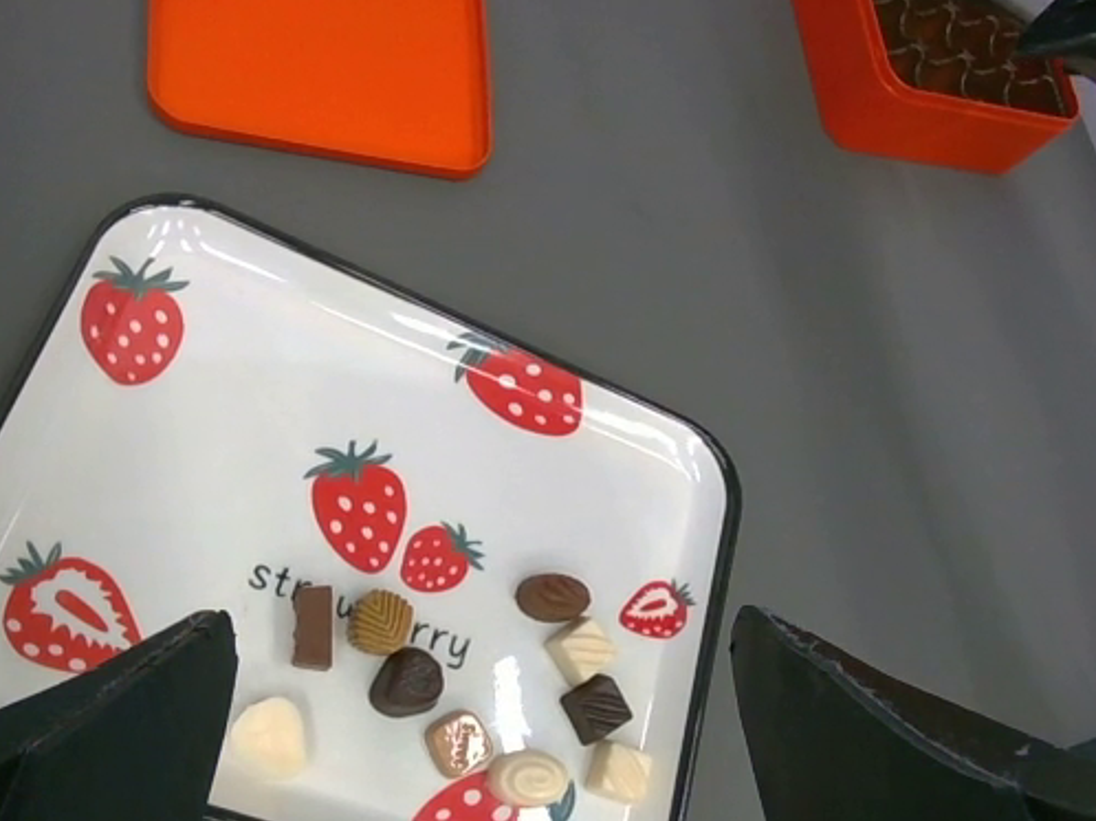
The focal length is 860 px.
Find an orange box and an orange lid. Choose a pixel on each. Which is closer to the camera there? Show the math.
Orange box: pixel (872, 111), depth ≈ 57.2 cm
Orange lid: pixel (359, 75), depth ≈ 47.7 cm
Depths: 47.7 < 57.2
Closer to the camera: orange lid
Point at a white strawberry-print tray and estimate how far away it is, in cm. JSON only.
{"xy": [216, 373], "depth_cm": 40.5}
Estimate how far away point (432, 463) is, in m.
0.43
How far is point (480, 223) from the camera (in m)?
0.48
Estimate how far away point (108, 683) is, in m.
0.11
